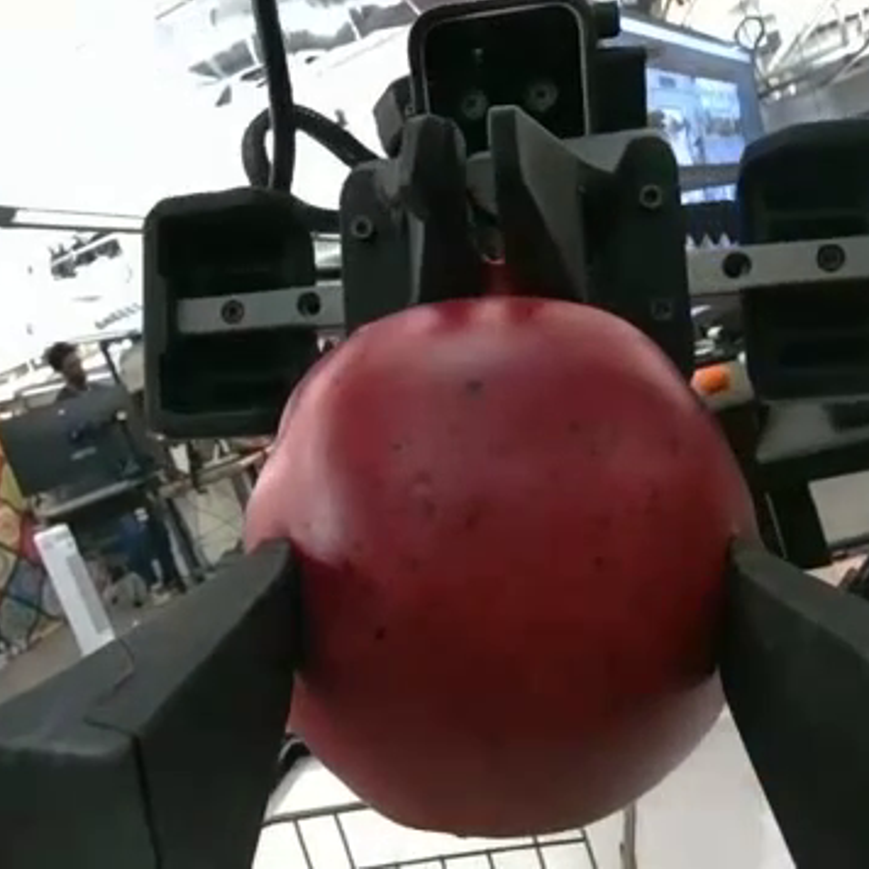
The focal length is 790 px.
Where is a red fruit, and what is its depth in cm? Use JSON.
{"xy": [501, 491], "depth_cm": 9.5}
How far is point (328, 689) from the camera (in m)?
0.099
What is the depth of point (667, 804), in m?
0.521
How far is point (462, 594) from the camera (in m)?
0.093
